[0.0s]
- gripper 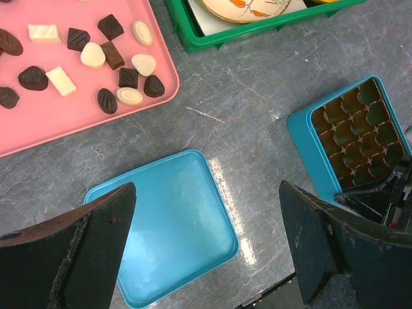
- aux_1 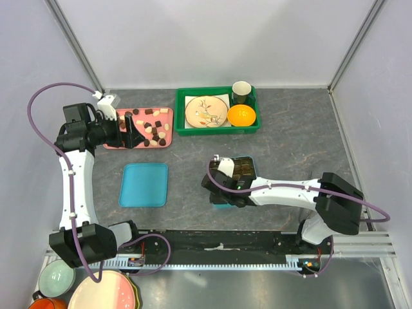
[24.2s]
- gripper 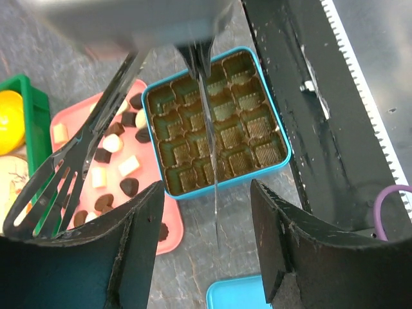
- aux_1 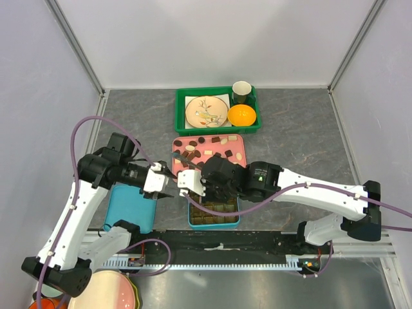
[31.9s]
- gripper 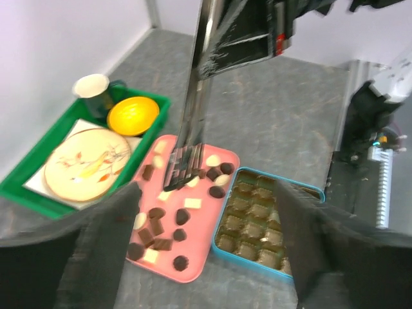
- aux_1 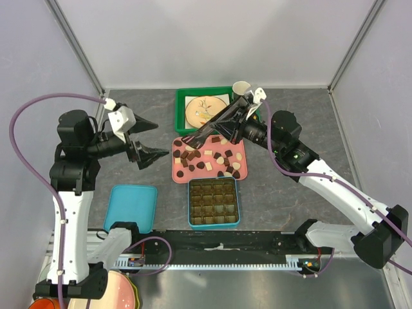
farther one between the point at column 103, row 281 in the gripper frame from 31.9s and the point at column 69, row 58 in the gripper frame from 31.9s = point at column 69, row 58 in the gripper frame from 31.9s
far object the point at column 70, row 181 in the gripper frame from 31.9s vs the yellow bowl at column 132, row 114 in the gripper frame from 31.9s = yellow bowl at column 132, row 114 in the gripper frame from 31.9s
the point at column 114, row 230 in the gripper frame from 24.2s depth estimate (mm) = 79
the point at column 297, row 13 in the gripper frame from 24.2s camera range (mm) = 407
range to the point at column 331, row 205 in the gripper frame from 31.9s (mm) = 544
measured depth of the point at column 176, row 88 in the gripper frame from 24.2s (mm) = 406
